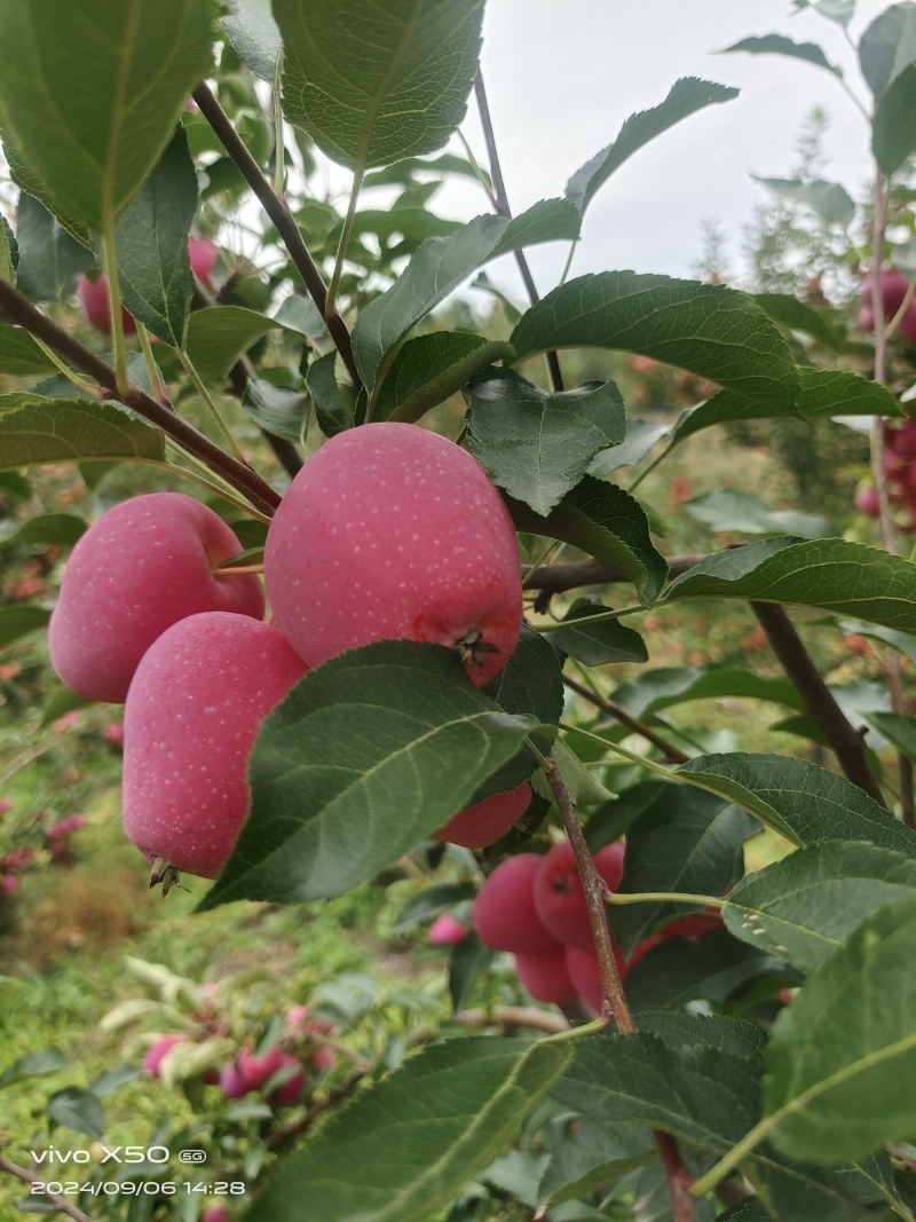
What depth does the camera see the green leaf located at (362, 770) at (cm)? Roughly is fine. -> Around 18 cm
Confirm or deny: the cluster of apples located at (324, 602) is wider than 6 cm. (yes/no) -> Yes
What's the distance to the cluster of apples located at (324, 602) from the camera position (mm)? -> Around 205 mm
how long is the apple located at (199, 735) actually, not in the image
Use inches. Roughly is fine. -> Around 2 in
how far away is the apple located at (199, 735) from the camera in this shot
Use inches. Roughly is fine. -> Around 9 in
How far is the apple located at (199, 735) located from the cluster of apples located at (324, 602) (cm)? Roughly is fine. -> Around 4 cm
